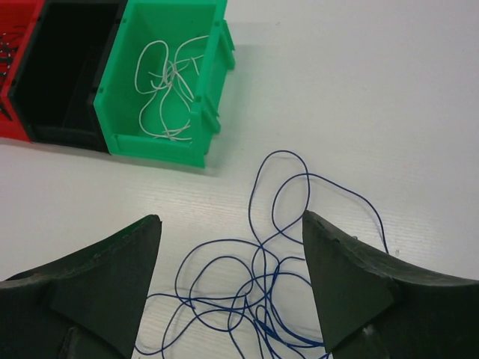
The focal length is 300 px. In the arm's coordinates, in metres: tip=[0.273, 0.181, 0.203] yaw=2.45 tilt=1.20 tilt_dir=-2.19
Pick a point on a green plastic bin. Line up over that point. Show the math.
Green plastic bin: pixel (174, 22)
Going straight down, the gripper lands at: (271, 250)
Gap right in the image ~ -0.094 m
Gap up in the image ~ 0.260 m
Image right, in the arm's axes = (cos(yaw), sin(yaw)) = (cos(2.45), sin(2.45)) = (-0.770, 0.638)
Image up, in the arm's axes = (-sin(yaw), cos(yaw)) = (-0.638, -0.770)
Move = gap right * image right + gap up * image up = -0.094 * (-0.770, 0.638) + 0.260 * (-0.638, -0.770) = (-0.093, -0.260) m
Goal = tip + move = (0.273, 0.181) + (-0.093, -0.260) = (0.180, -0.079) m
Length of the move = sqrt((-0.093)**2 + (-0.260)**2) = 0.276 m
Lined up before the move (within 0.02 m)? 0.276 >= 0.02, so no
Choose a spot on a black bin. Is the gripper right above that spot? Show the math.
Black bin: pixel (54, 87)
Going straight down, the gripper lands at: (271, 250)
Gap right in the image ~ -0.271 m
Gap up in the image ~ 0.213 m
Image right, in the arm's axes = (cos(yaw), sin(yaw)) = (cos(2.45), sin(2.45)) = (-0.770, 0.638)
Image up, in the arm's axes = (-sin(yaw), cos(yaw)) = (-0.638, -0.770)
Move = gap right * image right + gap up * image up = -0.271 * (-0.770, 0.638) + 0.213 * (-0.638, -0.770) = (0.073, -0.337) m
Goal = tip + move = (0.273, 0.181) + (0.073, -0.337) = (0.346, -0.156) m
Length of the move = sqrt(0.073**2 + (-0.337)**2) = 0.345 m
Lined up (within 0.02 m)? 0.345 >= 0.02, so no
